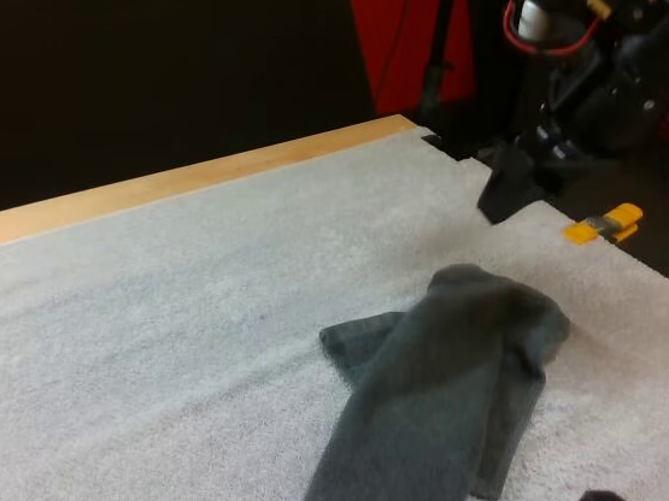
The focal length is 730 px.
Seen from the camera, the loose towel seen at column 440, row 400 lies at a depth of 537 mm.
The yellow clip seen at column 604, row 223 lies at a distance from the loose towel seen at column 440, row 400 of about 366 mm.
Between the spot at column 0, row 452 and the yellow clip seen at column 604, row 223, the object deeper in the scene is the yellow clip seen at column 604, row 223.
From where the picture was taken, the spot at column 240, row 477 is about 470 mm away.
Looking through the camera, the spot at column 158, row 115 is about 1084 mm away.
